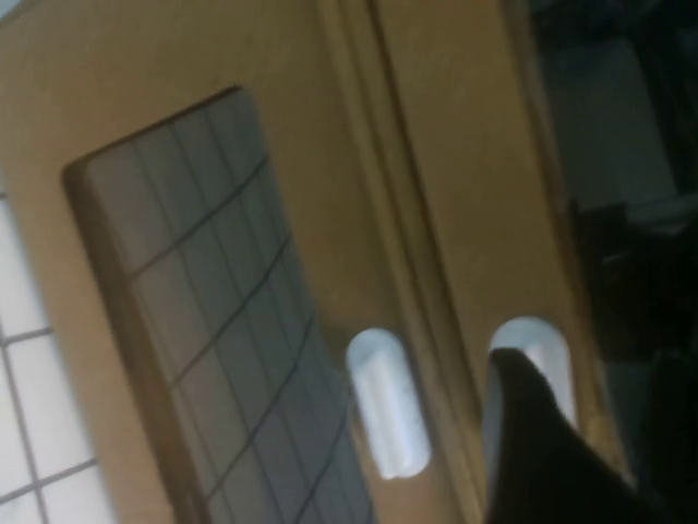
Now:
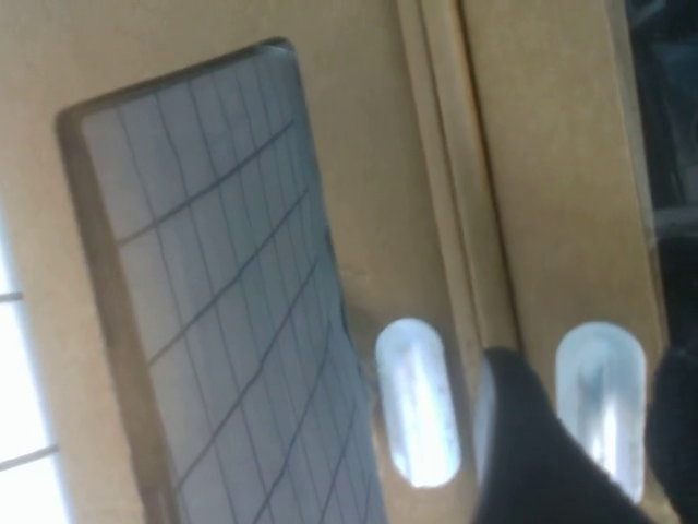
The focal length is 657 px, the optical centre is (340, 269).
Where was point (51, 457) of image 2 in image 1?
[92, 470]
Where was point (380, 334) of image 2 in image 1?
[349, 345]
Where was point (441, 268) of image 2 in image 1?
[393, 282]
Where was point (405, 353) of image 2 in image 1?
[371, 360]
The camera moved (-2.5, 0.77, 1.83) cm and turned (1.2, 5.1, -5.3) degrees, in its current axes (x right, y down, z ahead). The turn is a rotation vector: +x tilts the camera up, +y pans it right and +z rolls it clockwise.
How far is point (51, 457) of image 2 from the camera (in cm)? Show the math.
In image 1: (92, 470)
Lens distortion: small
Without the rotation = (92, 470) rotated by (-1.2, -5.1, 5.3) degrees = (2, 466)
Shift in x = 2 − 51 = -49 px
Pixels from centre = 2 − 340 = -338 px
Depth = (focal length × move right − pixels from centre × move ahead) ÷ shift = (657 × (-2.5) − (-338) × 1.83) ÷ (-49) = (-1642.5 − (-618.54)) ÷ (-49) = -1023.96 ÷ (-49) = 20.9 cm
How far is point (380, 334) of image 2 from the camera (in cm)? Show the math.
In image 1: (349, 345)
Lens distortion: small
Without the rotation = (349, 345) rotated by (-1.2, -5.1, 5.3) degrees = (283, 357)
Shift in x = 283 − 380 = -97 px
Pixels from centre = 283 − 340 = -57 px
Depth = (focal length × move right − pixels from centre × move ahead) ÷ shift = (657 × (-2.5) − (-57) × 1.83) ÷ (-97) = (-1642.5 − (-104.31)) ÷ (-97) = -1538.19 ÷ (-97) = 15.9 cm
